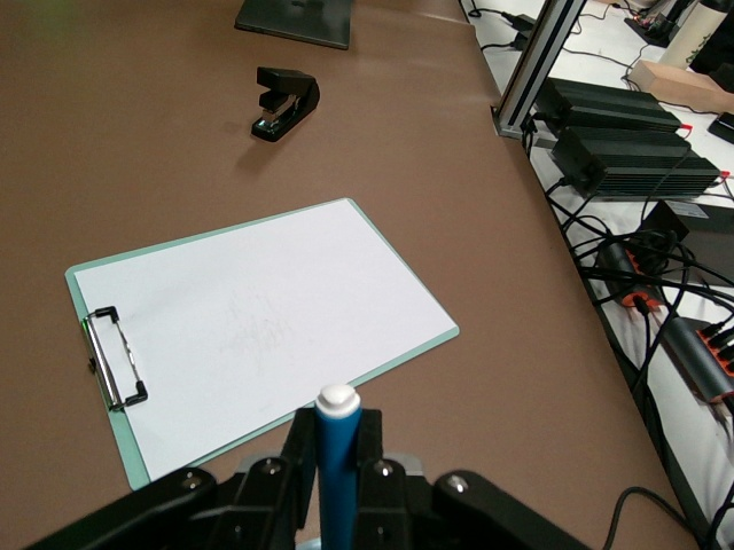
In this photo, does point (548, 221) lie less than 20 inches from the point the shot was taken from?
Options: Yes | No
No
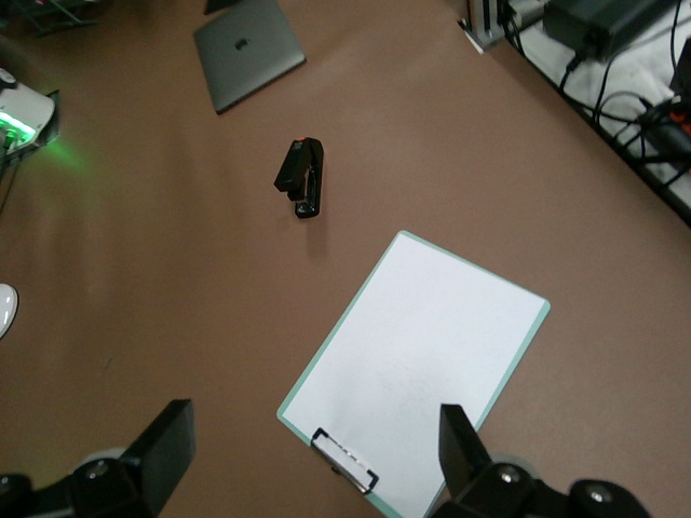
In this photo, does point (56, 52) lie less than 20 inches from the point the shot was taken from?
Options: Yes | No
No
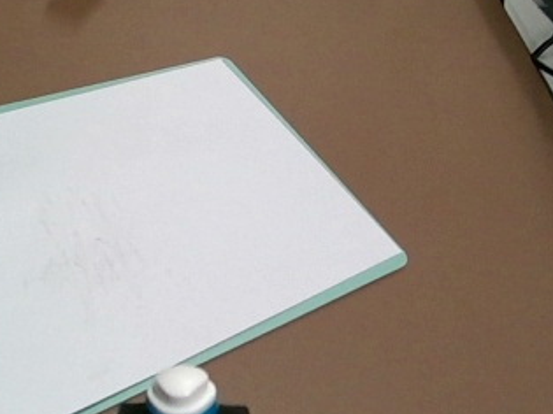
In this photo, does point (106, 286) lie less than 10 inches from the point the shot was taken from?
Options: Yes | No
No
